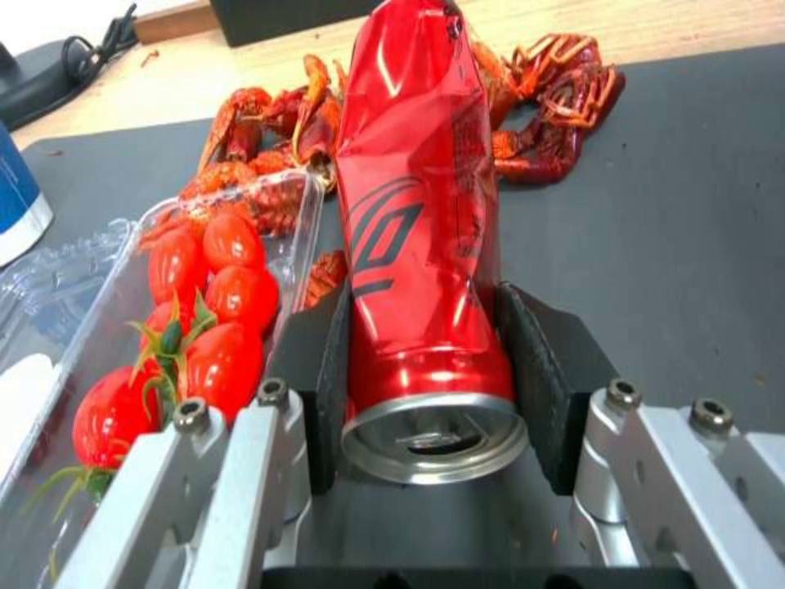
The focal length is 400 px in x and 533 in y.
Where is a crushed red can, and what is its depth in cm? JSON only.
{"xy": [432, 418], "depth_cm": 11.4}
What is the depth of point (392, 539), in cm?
14.5
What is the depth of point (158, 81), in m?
0.42
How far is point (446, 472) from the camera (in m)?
0.13
